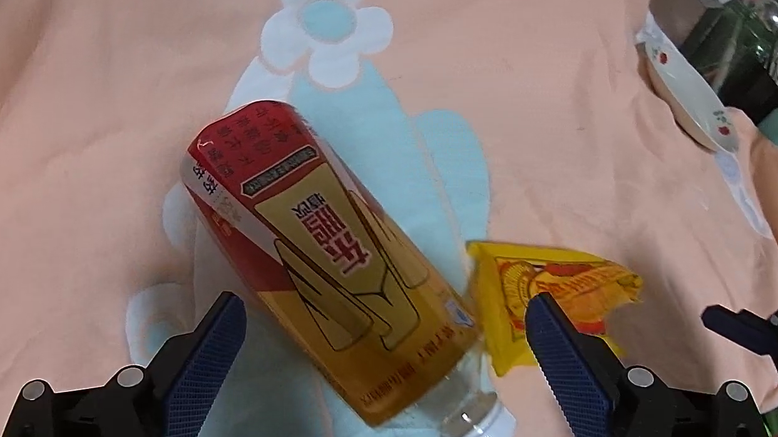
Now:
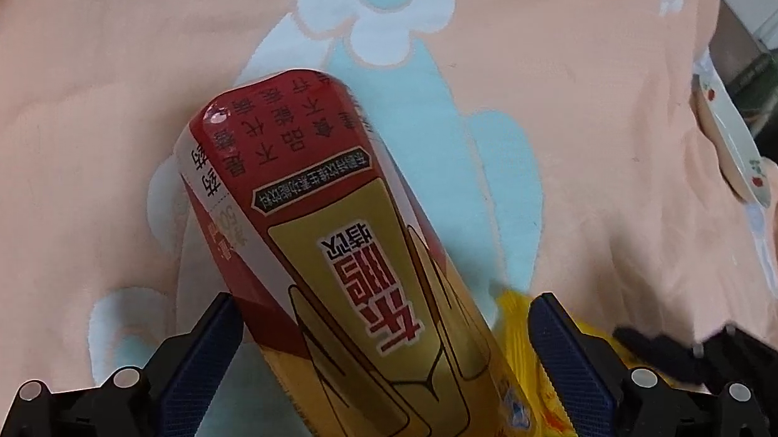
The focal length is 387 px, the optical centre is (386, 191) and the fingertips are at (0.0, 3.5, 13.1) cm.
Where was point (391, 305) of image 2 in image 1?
[345, 242]
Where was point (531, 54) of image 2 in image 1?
[467, 54]
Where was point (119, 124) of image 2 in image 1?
[133, 161]
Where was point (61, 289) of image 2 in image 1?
[98, 293]
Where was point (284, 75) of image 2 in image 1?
[249, 106]
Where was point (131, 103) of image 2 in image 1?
[140, 143]
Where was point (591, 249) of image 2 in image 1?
[541, 209]
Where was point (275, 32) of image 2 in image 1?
[247, 73]
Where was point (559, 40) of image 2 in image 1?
[492, 38]
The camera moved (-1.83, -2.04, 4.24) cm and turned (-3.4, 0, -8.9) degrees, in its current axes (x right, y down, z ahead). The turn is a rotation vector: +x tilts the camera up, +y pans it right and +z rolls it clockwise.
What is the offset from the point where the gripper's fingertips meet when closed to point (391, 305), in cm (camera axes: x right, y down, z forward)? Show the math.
Same point in image 1: (345, 242)
Lens distortion: small
Corrected for the turn = (345, 242) rotated by (3.4, 0, 8.9) degrees = (340, 212)
Parallax in y = 212 − 305 = -93 px
Pixels from centre = 212 − 191 = 21 px
Depth = (focal length × move down − pixels from centre × move ahead) ÷ parallax = (387 × (-2.04) − 21 × 4.24) ÷ (-93) = (-789.48 − 89.04) ÷ (-93) = -878.52 ÷ (-93) = 9.4 cm
Right of the camera = (x − centre x) × depth ÷ focal length = (391 − 386) × 9.4 ÷ 387 = 0.1 cm
Down from the camera = (y − centre y) × depth ÷ focal length = (305 − 191) × 9.4 ÷ 387 = 2.8 cm
Offset = (right, down, depth) − fingertips = (0.1, 2.8, 9.4) − (0.0, 3.5, 13.1) = (0.1, -0.7, -3.7) cm
Would closing now pinch that exact spot? maybe
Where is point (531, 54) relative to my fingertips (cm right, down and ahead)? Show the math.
Same point in image 1: (467, 54)
Lens distortion: too large to triangulate
Depth ≈ 24.5 cm
Right of the camera ≈ 10.2 cm
Down from the camera ≈ -9.6 cm
Offset = (right, down, depth) − fingertips = (10.2, -9.6, 24.5) − (0.0, 3.5, 13.1) = (10.2, -13.1, 11.4) cm
Would closing now pinch that exact spot? no
